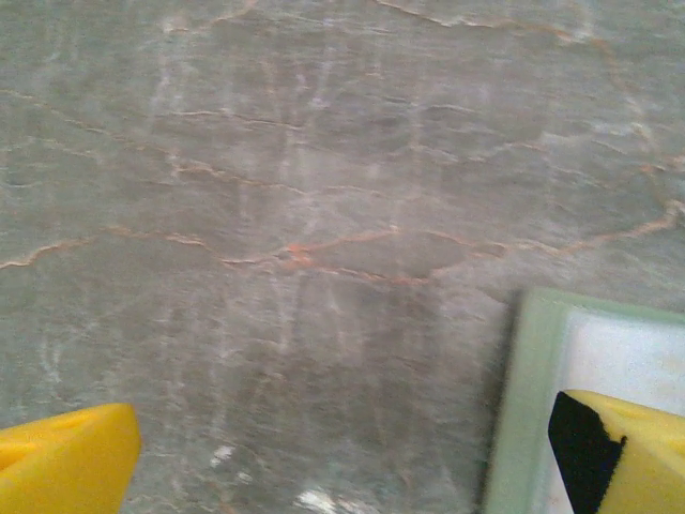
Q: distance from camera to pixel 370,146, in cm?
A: 14.9 cm
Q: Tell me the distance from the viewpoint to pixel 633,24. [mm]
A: 142 mm
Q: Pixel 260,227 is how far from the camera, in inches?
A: 6.0 in
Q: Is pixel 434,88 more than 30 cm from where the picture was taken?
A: No
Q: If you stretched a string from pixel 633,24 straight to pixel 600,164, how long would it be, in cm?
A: 5.0 cm
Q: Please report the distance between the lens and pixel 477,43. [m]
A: 0.148 m
